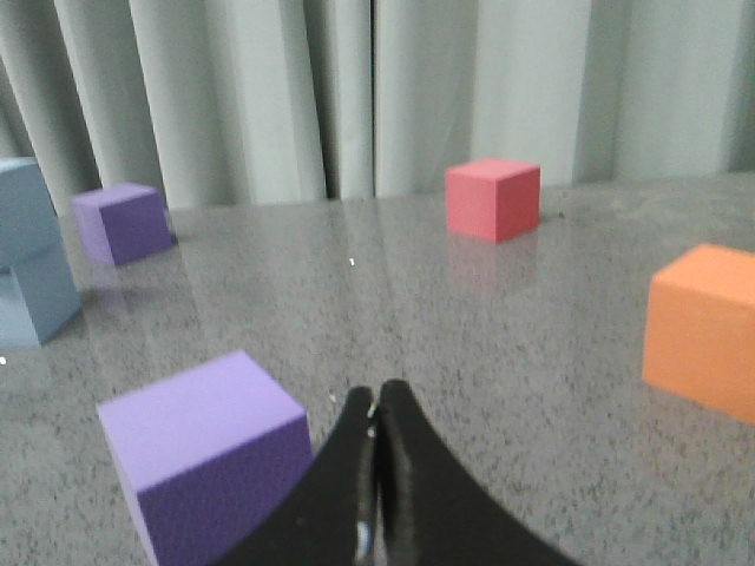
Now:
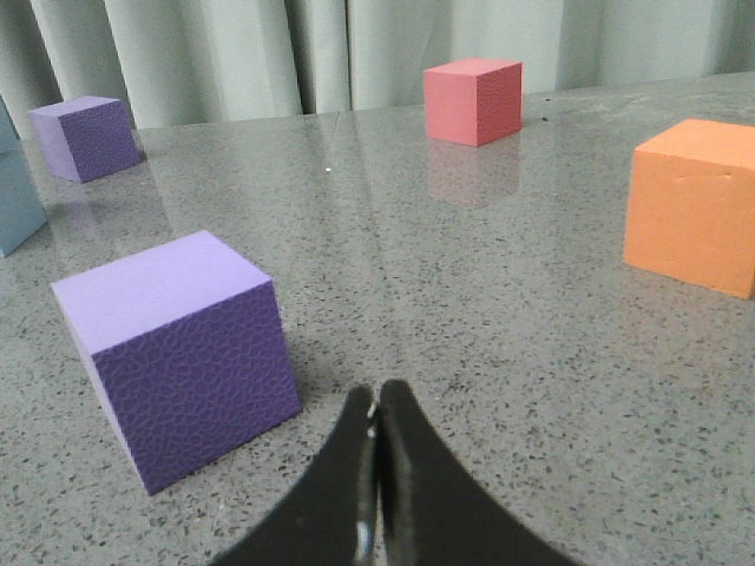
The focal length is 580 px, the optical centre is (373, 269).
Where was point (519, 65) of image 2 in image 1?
[537, 169]
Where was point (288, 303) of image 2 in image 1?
[313, 410]
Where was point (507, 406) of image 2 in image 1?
hidden
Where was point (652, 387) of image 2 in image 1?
[674, 524]
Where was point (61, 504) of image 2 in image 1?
out of view
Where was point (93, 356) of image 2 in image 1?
[138, 494]
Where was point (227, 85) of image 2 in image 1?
[256, 170]
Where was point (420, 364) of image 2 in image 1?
hidden
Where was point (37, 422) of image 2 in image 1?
[69, 532]
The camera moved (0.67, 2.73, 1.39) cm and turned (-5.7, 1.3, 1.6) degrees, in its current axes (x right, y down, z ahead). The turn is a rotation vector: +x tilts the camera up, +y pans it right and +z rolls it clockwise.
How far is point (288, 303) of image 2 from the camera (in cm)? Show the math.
In image 1: (313, 410)
Lens distortion: small
Without the rotation = (313, 410) rotated by (5.7, -1.3, -1.6) degrees = (304, 352)
Disparity in y = 352 - 303 = 49 px
Pixels from centre = 352 - 269 = 83 px
Depth = (focal length · move down - pixels from centre · move ahead) / disparity = (580 · 2.73 - 83 · 1.39) / 49 = (1583.4 - 115.37) / 49 = 1468.03 / 49 = 30.0 cm
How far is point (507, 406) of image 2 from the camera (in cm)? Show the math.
In image 1: hidden, so can't triangulate
Depth ≈ 22.2 cm
